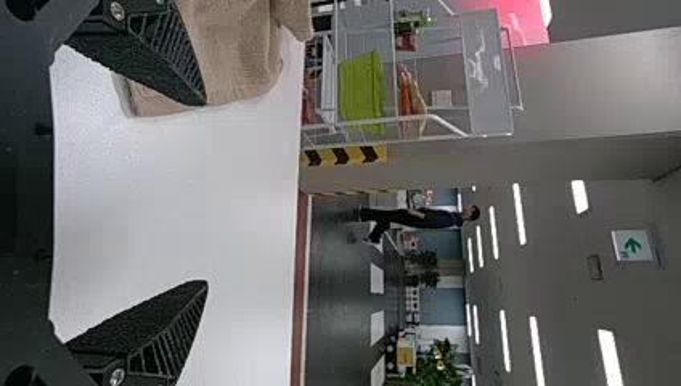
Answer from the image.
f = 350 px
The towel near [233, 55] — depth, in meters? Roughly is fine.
It's about 0.40 m away.

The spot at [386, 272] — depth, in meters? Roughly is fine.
It's about 8.59 m away.

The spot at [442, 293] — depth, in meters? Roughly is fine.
It's about 10.17 m away.

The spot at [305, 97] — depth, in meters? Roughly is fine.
It's about 1.72 m away.

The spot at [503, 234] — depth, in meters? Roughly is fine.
It's about 7.30 m away.

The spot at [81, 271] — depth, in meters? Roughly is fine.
It's about 0.21 m away.

